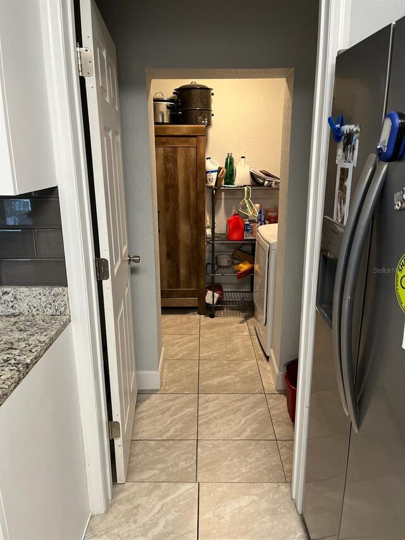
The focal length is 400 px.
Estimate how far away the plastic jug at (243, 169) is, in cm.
375.8
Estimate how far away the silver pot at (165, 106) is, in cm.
326.0
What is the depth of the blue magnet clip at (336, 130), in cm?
114.1
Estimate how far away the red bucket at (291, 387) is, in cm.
220.7
